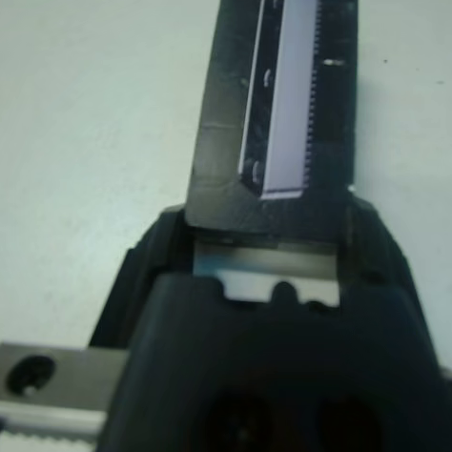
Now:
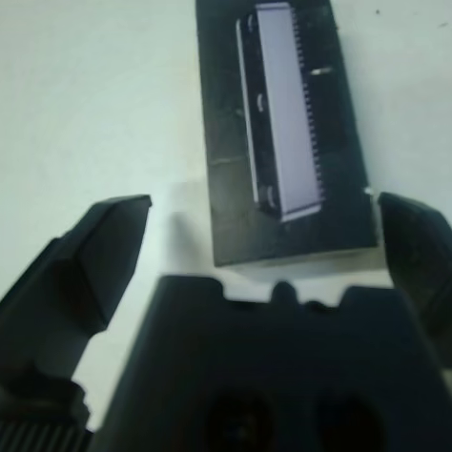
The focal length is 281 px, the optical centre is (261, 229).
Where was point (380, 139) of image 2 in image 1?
[380, 179]
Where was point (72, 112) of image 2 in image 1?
[100, 93]
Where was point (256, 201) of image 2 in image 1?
moved
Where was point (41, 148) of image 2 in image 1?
[58, 116]
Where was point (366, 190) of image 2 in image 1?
moved
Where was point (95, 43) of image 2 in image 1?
[141, 45]
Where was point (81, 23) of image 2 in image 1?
[133, 27]
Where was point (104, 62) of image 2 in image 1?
[144, 61]
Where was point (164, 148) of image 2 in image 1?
[178, 142]
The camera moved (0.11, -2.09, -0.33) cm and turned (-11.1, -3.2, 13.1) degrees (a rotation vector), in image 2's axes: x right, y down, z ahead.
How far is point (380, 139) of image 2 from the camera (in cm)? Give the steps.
In image 1: (380, 179)
Lens distortion: small
Corrected for the turn = (380, 179) rotated by (11.1, 3.2, -13.1) degrees = (385, 88)
Shift in y = 88 - 139 = -51 px
Pixels from centre = 88 - 229 = -141 px
Depth = (focal length * move down - pixels from centre * move ahead) / shift = (281 * (-2.09) - (-141) * (-0.33)) / (-51) = (-587.29 - 46.53) / (-51) = -633.82 / (-51) = 12.4 cm
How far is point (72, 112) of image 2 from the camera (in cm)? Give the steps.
In image 1: (100, 93)
Lens distortion: small
Corrected for the turn = (100, 93) rotated by (11.1, 3.2, -13.1) degrees = (70, 69)
Shift in y = 69 - 112 = -43 px
Pixels from centre = 69 - 229 = -160 px
Depth = (focal length * move down - pixels from centre * move ahead) / shift = (281 * (-2.09) - (-160) * (-0.33)) / (-43) = (-587.29 - 52.8) / (-43) = -640.09 / (-43) = 14.9 cm
